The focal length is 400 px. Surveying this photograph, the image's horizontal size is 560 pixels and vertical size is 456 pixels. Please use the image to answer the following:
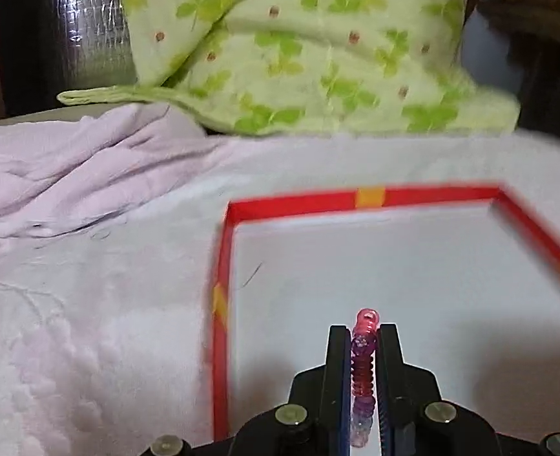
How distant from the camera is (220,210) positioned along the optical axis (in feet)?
1.33

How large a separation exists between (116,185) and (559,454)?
464mm

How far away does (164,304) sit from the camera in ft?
0.93

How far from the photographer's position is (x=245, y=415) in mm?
196

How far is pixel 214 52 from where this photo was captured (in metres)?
0.73

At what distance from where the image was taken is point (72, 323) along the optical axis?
0.867 ft

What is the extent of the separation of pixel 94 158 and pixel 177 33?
1.304 ft

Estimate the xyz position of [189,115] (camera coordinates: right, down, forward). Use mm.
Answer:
(-142, -168, 577)

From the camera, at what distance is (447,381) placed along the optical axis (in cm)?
20.0

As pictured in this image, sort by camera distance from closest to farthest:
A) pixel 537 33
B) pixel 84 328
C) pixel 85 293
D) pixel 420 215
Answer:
pixel 84 328 → pixel 85 293 → pixel 420 215 → pixel 537 33

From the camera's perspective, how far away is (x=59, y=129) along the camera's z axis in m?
0.47

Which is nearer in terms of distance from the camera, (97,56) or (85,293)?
(85,293)

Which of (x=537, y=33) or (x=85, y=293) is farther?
(x=537, y=33)

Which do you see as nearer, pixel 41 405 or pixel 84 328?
pixel 41 405

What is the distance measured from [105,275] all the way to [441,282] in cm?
27.4

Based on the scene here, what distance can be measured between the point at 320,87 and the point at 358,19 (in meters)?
0.18

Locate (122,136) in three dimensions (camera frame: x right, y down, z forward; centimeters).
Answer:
(-19.6, -10.9, 45.0)

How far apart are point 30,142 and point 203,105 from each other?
27.7 cm

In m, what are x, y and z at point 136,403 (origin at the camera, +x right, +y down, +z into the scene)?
(-0.091, 0.103, 0.214)

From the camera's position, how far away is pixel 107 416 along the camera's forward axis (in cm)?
20.5

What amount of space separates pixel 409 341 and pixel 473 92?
645mm

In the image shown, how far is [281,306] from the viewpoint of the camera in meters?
0.26

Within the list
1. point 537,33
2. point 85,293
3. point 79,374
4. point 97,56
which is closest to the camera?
point 79,374
